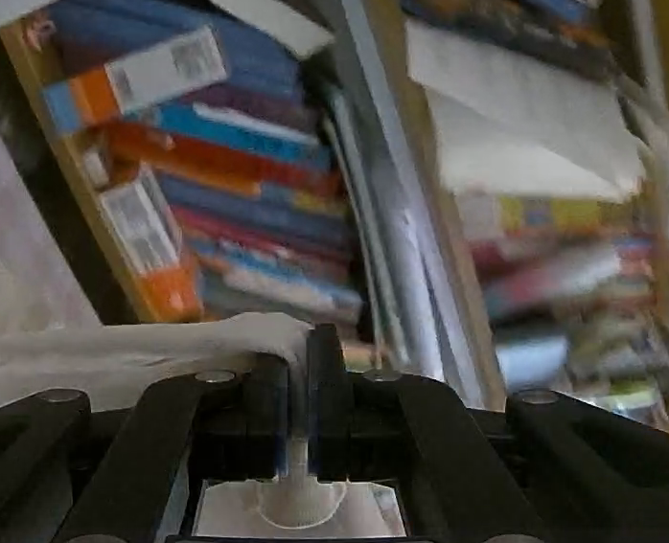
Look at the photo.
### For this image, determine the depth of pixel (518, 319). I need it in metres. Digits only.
0.724

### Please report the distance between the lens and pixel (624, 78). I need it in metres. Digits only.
0.655

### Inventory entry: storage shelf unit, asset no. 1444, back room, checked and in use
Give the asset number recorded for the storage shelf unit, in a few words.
Asset no. 1444

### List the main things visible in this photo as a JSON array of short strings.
["black gripper", "white cloth-like material", "shelves", "stacked books or boxes", "orange and white boxes", "white sheets"]

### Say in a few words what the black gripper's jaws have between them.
A piece of white, cloth-like material

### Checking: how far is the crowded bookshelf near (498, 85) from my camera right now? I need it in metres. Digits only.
0.537

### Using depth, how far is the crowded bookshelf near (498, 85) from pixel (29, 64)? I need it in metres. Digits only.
0.371

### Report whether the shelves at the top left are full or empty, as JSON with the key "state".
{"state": "full"}

